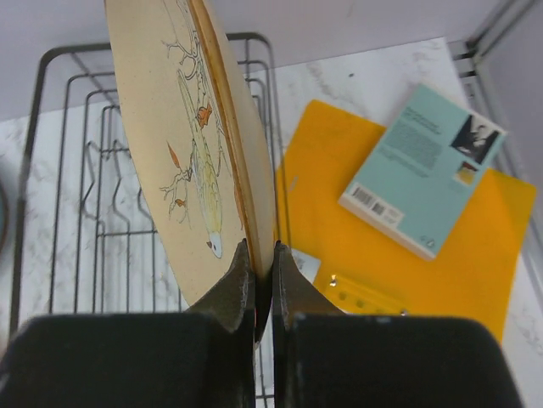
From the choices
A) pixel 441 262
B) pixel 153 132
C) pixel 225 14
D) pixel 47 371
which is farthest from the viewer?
pixel 441 262

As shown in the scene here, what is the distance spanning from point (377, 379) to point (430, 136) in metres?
0.441

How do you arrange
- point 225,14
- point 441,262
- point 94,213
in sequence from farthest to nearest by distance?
point 94,213
point 441,262
point 225,14

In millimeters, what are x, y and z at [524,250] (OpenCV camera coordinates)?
(326, 58, 420)

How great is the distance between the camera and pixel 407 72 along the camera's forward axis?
464mm

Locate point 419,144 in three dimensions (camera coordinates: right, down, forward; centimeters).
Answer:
(18.7, -7.5, 41.2)

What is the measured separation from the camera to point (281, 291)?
0.091 meters

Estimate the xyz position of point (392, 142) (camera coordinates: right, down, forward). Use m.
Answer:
(0.153, -0.078, 0.413)

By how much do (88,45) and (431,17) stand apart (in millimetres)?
424

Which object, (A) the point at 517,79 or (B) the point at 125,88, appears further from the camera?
(A) the point at 517,79

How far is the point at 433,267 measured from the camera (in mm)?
399

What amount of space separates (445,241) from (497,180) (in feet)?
0.360

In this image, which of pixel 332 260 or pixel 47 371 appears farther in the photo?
pixel 332 260

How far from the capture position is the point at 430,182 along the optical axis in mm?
401

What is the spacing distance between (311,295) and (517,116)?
51.8 cm

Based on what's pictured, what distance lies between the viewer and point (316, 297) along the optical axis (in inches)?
3.41

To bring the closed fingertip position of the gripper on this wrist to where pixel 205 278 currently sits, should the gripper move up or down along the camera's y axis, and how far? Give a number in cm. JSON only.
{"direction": "down", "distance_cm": 2.5}

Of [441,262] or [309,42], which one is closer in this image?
[441,262]

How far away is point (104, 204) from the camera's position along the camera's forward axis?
435mm

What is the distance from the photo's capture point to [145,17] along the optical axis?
0.167m

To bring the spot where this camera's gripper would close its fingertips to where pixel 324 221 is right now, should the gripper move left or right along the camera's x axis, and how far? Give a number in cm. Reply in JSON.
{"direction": "right", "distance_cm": 7.0}

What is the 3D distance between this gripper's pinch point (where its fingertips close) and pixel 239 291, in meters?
0.058

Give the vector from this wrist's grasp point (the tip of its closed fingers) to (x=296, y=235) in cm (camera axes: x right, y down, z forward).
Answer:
(3.5, 1.6, 26.1)

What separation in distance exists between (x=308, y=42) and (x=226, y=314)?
0.435m

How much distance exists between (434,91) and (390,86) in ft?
0.192

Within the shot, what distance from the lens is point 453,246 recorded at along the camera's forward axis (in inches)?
15.94

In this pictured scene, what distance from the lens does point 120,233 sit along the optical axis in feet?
1.393
